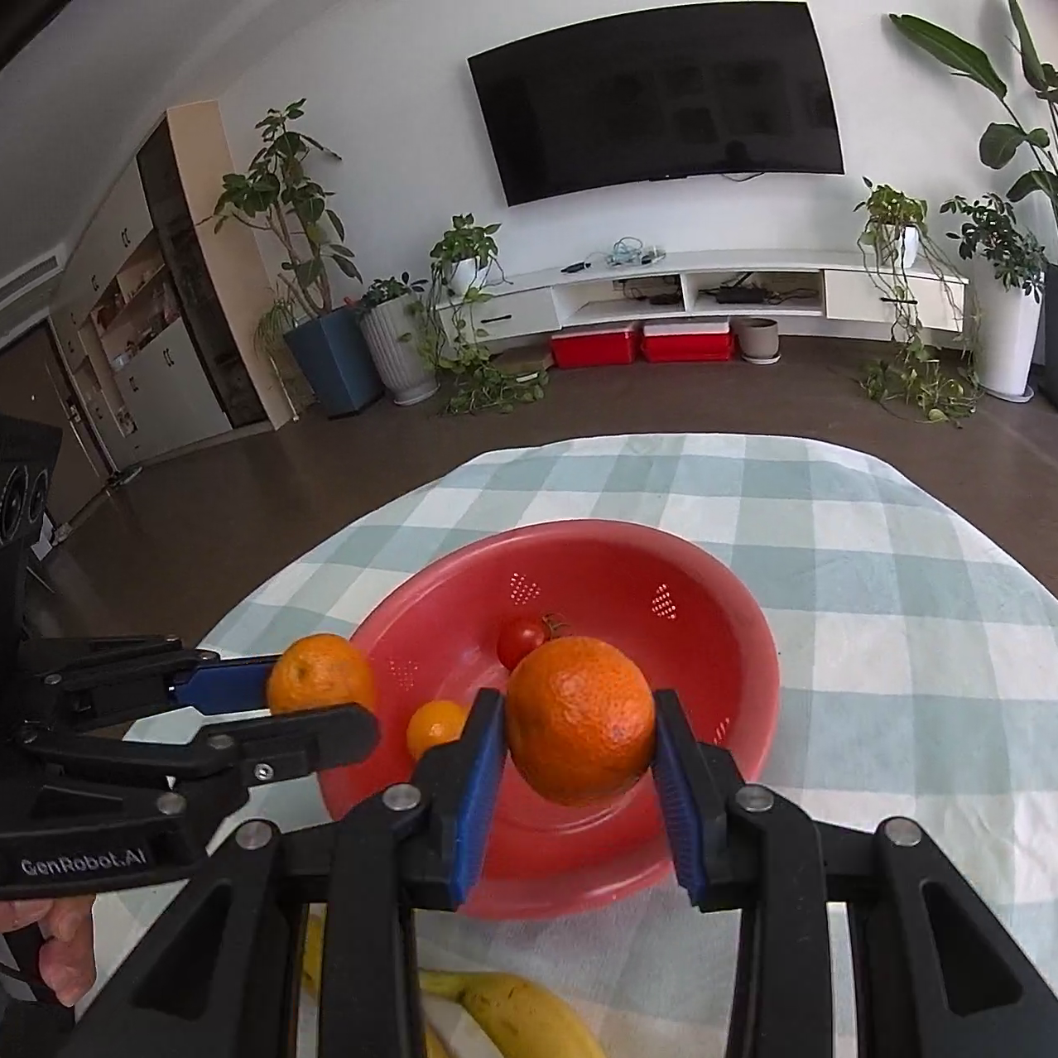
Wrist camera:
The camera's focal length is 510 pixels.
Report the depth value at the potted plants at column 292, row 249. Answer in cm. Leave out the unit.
184.9
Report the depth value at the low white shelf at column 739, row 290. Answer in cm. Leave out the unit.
161.5
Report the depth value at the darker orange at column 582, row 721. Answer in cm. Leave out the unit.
9.6
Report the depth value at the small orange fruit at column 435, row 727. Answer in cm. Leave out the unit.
21.4
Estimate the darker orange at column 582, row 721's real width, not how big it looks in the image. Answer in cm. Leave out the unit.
3.1
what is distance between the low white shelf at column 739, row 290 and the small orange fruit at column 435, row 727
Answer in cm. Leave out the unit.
192.4
